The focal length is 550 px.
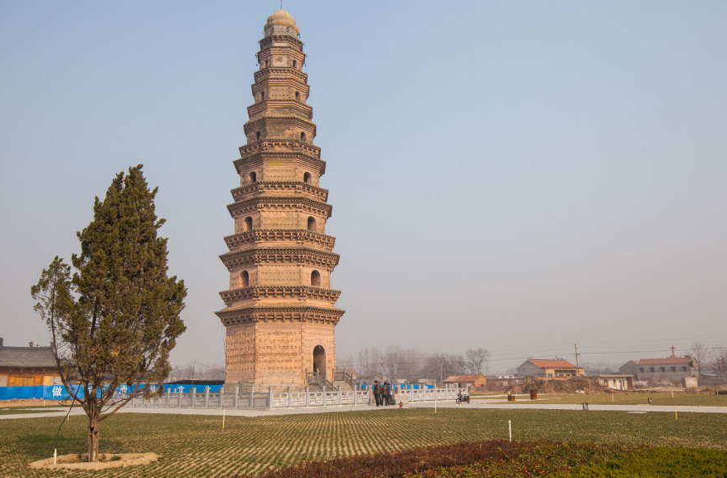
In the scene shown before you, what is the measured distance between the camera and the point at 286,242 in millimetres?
36768

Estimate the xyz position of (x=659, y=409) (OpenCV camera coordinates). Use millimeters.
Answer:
(13744, 7909, 25396)

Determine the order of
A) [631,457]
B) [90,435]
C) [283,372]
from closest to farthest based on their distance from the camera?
[631,457] → [90,435] → [283,372]

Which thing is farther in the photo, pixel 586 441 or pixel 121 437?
pixel 121 437

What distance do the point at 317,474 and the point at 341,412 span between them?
18395mm

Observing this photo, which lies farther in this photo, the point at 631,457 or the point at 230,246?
the point at 230,246

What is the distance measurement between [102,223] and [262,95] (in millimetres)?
31028

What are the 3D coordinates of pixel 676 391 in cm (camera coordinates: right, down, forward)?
(3788, 1838, 6610)

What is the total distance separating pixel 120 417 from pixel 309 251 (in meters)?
16.1

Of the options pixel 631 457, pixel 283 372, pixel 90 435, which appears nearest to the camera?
pixel 631 457

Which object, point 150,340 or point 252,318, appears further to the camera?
point 252,318

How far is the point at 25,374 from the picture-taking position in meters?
49.7

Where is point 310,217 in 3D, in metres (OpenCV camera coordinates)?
(-3.80, -1.52, 39.02)

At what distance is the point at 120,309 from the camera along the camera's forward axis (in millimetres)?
12073

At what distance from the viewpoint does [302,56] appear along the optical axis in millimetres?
43016

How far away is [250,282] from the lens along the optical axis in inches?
1431

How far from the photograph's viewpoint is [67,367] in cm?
1192

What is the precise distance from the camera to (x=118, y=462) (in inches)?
444

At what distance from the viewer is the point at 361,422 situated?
20.2 meters

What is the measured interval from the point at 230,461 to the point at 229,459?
37cm

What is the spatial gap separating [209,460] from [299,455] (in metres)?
1.92

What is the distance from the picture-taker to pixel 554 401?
124 feet

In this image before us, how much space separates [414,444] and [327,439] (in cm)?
275
